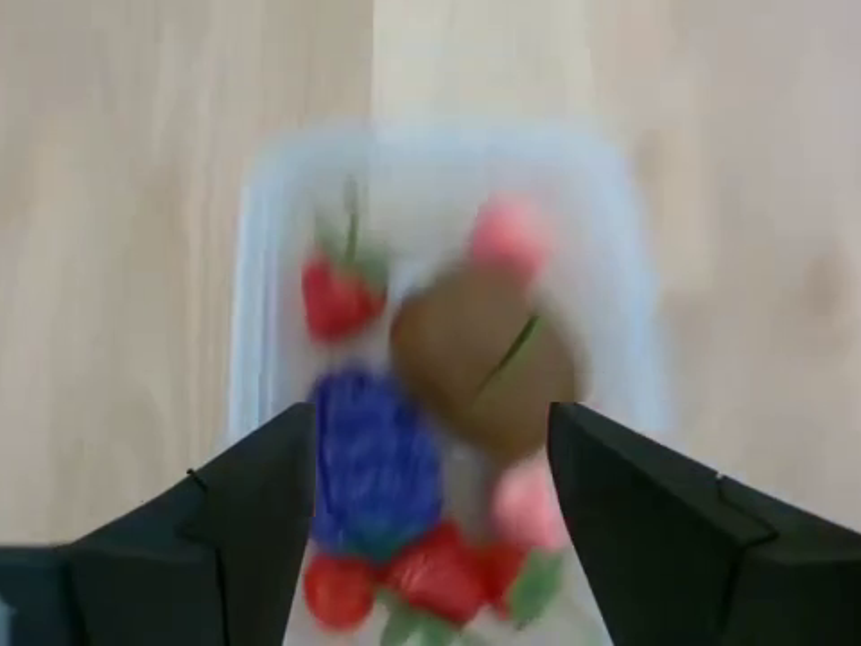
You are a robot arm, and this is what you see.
Prompt: how much do we shift the wrist sideways to center the fingers on the tupperware at (x=255, y=214)
Give it in centimeters. A rough figure will do.
Response: left by 6cm

Prompt: Does the robot need to move its hand up or down, as its camera sees things, to point at the tupperware at (x=255, y=214)?
Response: up

Prompt: how far till the fingertips are even with the tupperware at (x=255, y=214)
Give it in centimeters. A rough figure will do.
Response: 14cm

